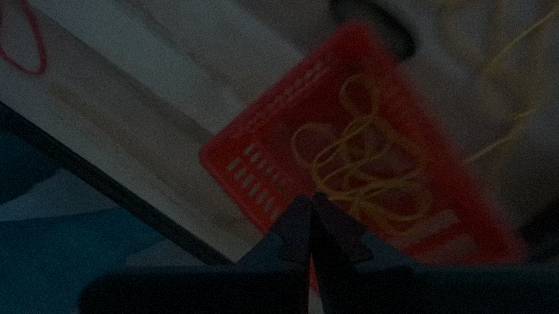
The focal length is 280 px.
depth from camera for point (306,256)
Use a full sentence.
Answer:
The photo places point (306,256) at a depth of 61 mm.
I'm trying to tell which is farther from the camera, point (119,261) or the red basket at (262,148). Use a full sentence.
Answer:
Ranking point (119,261) and the red basket at (262,148) by depth, the farther comes out as point (119,261).
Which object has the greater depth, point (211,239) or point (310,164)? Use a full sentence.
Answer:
Between point (211,239) and point (310,164), the object deeper in the scene is point (211,239).
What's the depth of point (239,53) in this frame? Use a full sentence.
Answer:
The distance between the camera and point (239,53) comes out to 196 mm.
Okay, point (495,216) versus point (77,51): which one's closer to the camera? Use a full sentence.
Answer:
The nearer to the camera, of point (495,216) and point (77,51), is point (495,216).
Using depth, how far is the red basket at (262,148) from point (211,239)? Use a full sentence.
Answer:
The red basket at (262,148) and point (211,239) sit about 104 mm from each other.
